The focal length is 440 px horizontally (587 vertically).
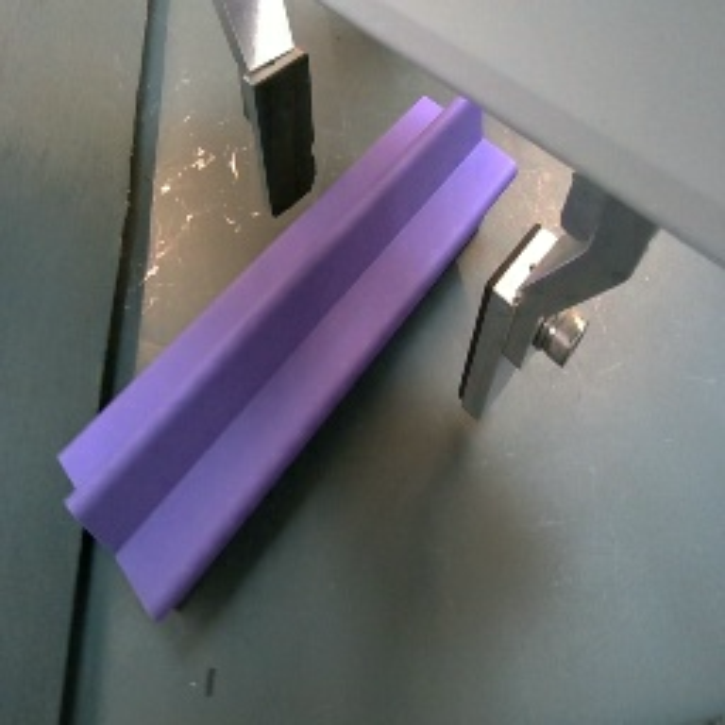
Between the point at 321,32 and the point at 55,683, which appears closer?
the point at 55,683

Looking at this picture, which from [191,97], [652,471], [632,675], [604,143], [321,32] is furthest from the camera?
[321,32]

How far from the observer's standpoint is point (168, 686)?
0.115 metres

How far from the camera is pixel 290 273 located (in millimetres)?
119

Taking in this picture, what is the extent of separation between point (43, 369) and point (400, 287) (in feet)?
0.351

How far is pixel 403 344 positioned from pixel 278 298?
5.6cm

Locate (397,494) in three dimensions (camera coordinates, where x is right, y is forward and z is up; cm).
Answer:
(1.3, 13.6, -3.0)

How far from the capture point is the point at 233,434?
0.379ft

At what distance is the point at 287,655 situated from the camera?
0.388ft

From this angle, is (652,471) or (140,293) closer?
(652,471)

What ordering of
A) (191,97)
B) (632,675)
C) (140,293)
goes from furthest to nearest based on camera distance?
(191,97) > (140,293) > (632,675)

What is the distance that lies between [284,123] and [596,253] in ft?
0.324

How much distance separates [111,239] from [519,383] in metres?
0.151

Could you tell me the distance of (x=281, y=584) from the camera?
125 mm

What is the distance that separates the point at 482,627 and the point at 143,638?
0.306ft

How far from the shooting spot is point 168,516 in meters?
0.108

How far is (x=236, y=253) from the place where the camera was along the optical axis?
0.567 ft

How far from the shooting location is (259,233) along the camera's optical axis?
6.96 inches

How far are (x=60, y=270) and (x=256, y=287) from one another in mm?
68

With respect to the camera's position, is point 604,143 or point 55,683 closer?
point 604,143

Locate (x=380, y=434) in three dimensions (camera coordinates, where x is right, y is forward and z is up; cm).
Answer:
(0.9, 14.4, -1.8)

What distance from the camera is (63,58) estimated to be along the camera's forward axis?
0.172 meters

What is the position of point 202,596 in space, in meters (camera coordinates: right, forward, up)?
(-0.043, 0.124, -0.050)
